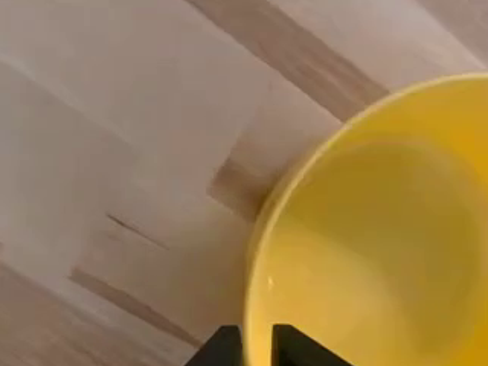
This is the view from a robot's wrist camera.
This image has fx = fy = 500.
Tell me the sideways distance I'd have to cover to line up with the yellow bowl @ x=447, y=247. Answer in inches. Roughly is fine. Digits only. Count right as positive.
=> 3
